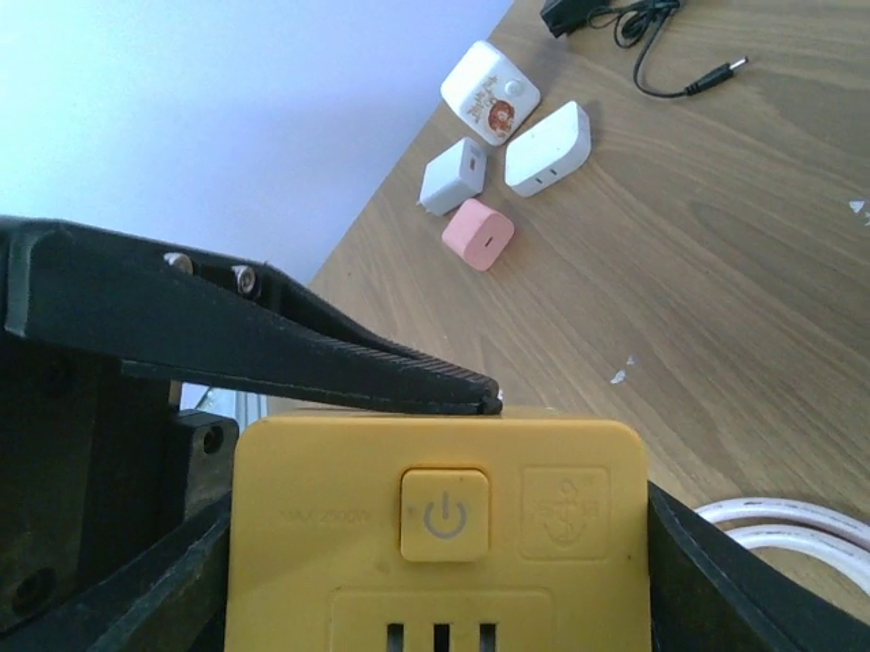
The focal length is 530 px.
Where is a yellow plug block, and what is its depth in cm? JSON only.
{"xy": [388, 533], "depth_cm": 7.3}
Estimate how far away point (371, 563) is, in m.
0.072
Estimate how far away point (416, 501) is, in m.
0.072
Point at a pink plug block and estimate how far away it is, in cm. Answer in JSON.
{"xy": [479, 231], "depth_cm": 38.1}
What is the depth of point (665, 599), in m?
0.075
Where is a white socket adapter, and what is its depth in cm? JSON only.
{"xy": [553, 148], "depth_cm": 36.8}
